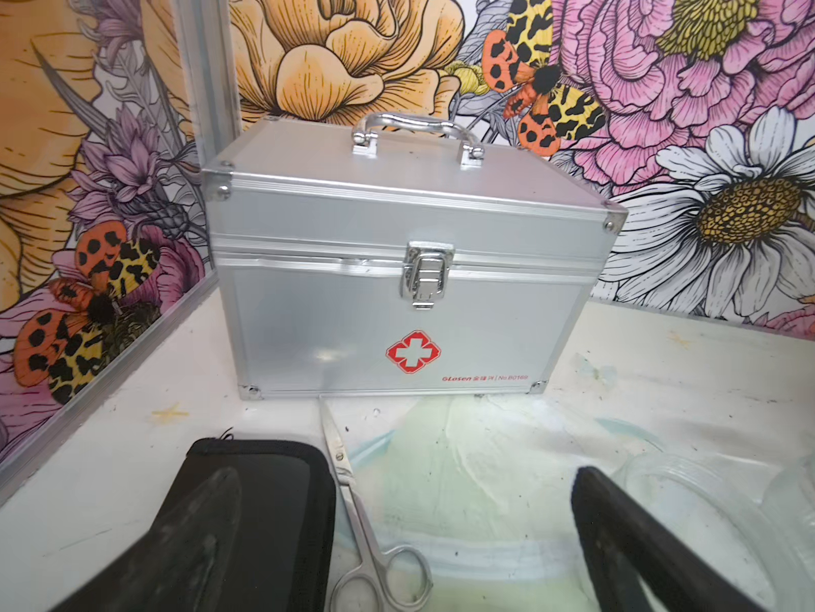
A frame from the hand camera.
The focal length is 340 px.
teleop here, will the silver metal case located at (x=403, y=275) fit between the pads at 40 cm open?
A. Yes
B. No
A.
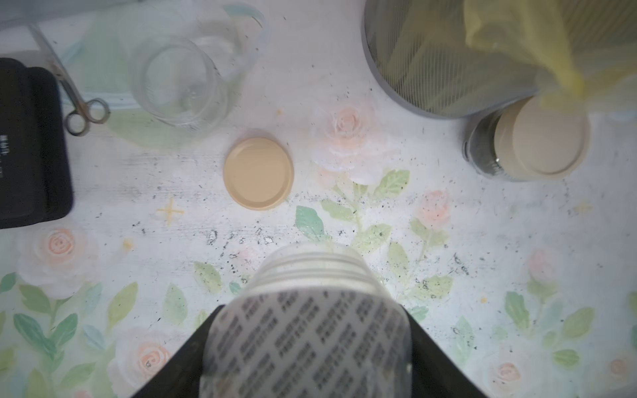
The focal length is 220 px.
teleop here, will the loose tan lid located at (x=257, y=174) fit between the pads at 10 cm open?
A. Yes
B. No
A.
